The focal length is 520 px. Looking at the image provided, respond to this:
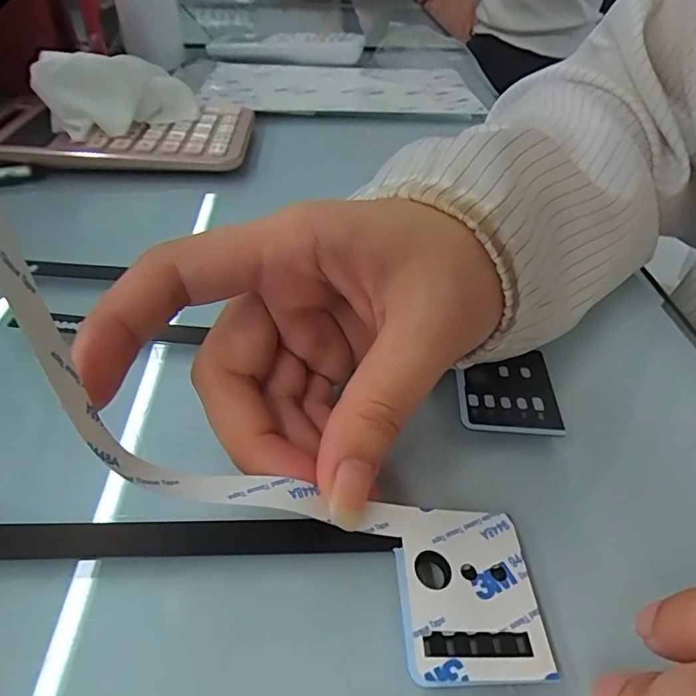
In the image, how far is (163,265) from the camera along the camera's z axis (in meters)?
0.138

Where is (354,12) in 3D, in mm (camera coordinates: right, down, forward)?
(12, -662, 1034)

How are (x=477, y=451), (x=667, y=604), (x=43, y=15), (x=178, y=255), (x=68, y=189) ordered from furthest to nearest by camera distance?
(x=43, y=15) > (x=68, y=189) > (x=477, y=451) > (x=178, y=255) > (x=667, y=604)

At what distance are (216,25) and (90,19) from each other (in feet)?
3.897

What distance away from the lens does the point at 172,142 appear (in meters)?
0.339

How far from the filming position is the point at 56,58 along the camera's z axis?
33.1 cm

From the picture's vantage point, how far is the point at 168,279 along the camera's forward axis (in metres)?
0.139

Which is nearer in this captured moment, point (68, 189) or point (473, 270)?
point (473, 270)

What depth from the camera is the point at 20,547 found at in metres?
0.149

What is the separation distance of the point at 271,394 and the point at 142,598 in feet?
0.227

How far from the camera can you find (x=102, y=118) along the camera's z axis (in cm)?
34.6

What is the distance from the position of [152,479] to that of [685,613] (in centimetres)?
12.3

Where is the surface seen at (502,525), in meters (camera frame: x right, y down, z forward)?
(0.046, 0.053, 0.157)

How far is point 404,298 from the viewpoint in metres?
0.149

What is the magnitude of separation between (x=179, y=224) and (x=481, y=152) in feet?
0.998

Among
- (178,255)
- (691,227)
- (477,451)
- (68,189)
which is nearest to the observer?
(178,255)

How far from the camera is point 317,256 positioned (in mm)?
149

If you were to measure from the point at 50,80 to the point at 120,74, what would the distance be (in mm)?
42

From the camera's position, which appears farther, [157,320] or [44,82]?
[44,82]

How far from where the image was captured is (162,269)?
138 millimetres

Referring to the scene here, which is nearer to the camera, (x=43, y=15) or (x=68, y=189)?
(x=68, y=189)

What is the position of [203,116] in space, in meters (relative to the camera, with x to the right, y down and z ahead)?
(-0.104, -0.166, 0.377)

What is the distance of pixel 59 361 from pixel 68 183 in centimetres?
27.3
